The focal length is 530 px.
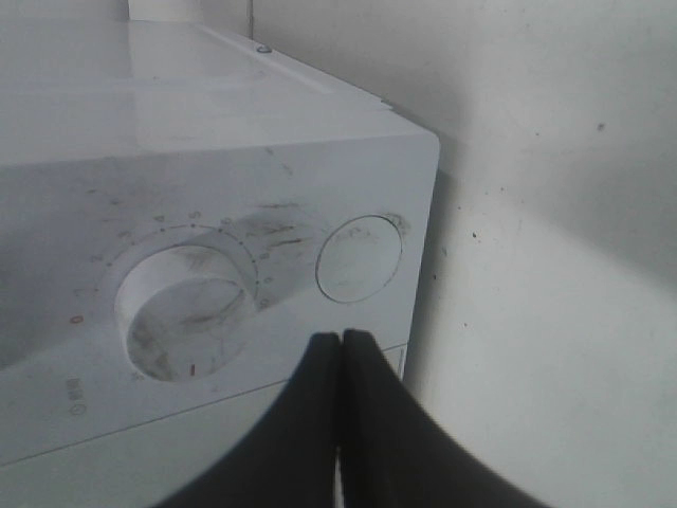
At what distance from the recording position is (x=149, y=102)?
183mm

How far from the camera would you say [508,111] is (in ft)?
0.590

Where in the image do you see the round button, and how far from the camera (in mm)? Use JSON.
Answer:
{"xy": [360, 259], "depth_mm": 191}

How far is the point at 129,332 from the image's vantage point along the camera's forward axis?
0.462 feet

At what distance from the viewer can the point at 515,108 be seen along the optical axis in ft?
0.580

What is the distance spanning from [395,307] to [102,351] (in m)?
0.107

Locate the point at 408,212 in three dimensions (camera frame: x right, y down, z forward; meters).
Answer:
(0.025, -0.008, 0.192)

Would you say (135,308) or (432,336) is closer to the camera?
(135,308)

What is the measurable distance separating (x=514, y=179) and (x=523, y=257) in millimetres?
27

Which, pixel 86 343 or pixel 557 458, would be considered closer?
pixel 86 343

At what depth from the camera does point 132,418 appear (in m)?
0.174

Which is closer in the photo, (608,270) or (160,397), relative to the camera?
(608,270)

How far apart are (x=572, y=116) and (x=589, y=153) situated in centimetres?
1.2

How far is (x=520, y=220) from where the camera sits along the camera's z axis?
182 millimetres

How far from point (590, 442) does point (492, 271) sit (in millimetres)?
64

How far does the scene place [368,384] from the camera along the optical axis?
92 millimetres

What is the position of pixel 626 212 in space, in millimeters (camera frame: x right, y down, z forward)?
(79, -6, 147)

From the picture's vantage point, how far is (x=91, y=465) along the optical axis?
0.175m
